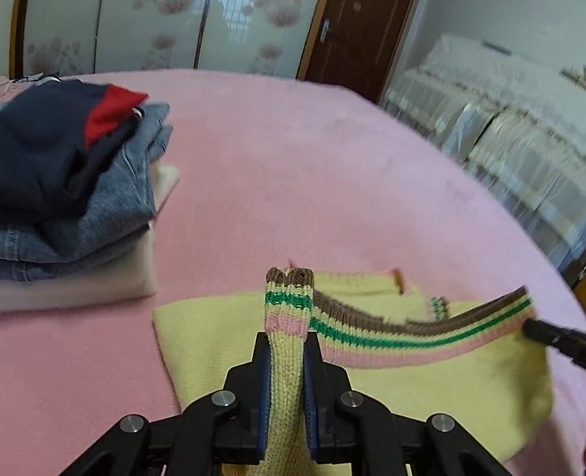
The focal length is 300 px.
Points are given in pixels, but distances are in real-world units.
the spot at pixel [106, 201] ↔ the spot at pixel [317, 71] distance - 109 inches
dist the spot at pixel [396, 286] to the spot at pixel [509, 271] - 11 inches
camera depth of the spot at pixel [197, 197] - 14 inches
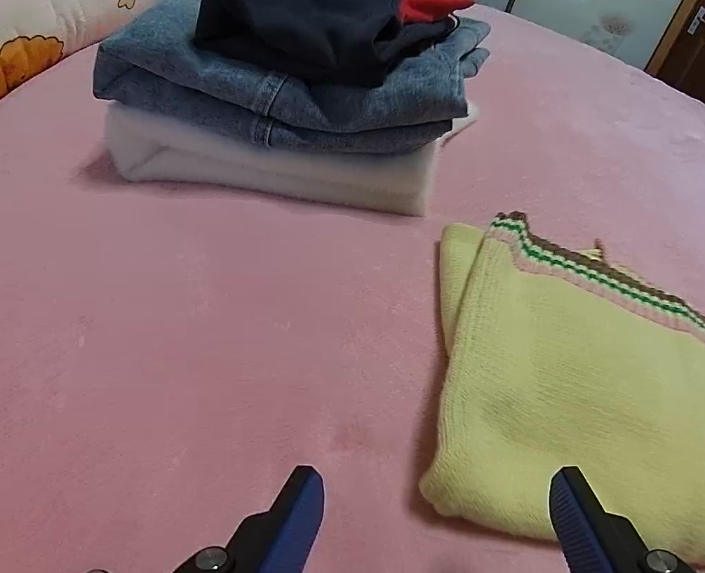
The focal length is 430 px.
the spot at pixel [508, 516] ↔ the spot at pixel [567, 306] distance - 5 inches
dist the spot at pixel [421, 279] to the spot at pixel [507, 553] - 6 inches
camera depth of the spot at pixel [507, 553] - 6 inches
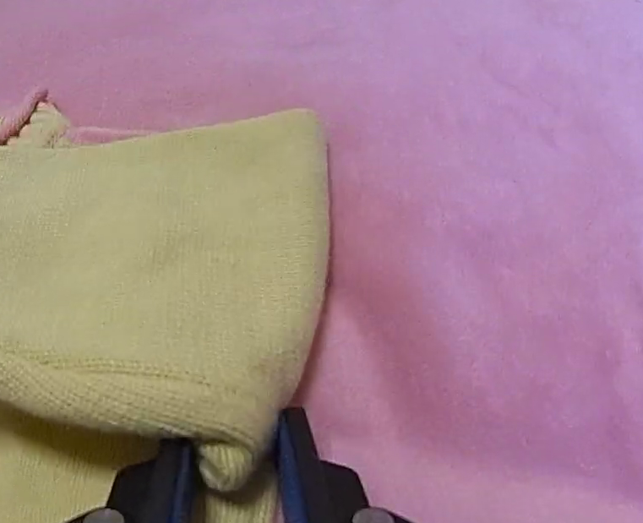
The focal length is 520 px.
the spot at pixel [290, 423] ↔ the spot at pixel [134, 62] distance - 7 inches
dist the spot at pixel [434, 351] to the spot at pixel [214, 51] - 7 inches
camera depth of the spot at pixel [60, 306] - 5 inches
